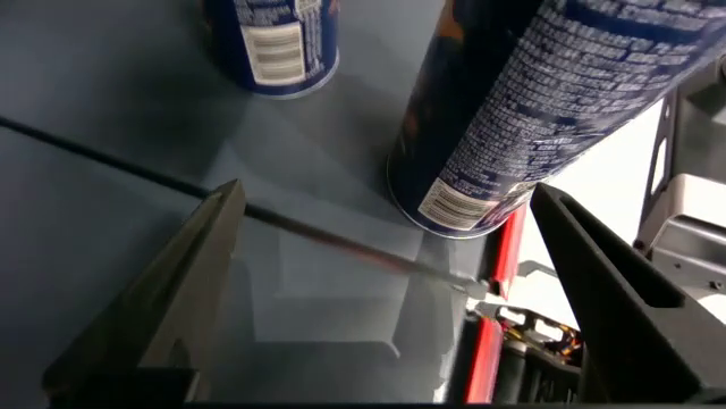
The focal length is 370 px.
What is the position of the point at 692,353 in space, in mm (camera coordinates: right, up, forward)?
(64, -27, 72)

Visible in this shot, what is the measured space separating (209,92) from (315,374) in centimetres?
15.1

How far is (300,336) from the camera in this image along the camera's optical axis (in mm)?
156

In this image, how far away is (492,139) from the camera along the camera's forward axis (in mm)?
110

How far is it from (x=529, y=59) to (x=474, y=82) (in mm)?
17

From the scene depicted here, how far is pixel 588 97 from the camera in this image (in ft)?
0.290

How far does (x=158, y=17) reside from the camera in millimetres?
213

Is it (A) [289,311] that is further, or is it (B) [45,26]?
(B) [45,26]

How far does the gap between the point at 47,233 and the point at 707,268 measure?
0.525m

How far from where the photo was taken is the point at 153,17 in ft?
0.698

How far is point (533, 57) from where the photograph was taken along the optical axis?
8.5 cm

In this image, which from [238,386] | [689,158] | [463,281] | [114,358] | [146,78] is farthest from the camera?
[689,158]

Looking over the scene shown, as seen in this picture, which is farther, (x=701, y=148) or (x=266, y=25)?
(x=701, y=148)

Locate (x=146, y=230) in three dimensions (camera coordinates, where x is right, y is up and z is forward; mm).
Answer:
(-98, -7, 169)

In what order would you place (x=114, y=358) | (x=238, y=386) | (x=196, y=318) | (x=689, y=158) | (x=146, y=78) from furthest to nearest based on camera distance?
(x=689, y=158) > (x=146, y=78) > (x=238, y=386) > (x=196, y=318) > (x=114, y=358)

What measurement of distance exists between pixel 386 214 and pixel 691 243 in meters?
0.375

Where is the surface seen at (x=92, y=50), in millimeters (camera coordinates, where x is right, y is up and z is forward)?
(-147, 89, 201)

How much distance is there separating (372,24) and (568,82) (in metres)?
0.166

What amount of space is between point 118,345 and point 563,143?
0.117 meters

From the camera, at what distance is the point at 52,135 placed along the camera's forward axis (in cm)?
18.2

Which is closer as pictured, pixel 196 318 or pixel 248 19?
pixel 196 318

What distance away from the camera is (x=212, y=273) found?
0.326 ft

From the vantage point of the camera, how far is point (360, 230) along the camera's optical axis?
0.578 feet
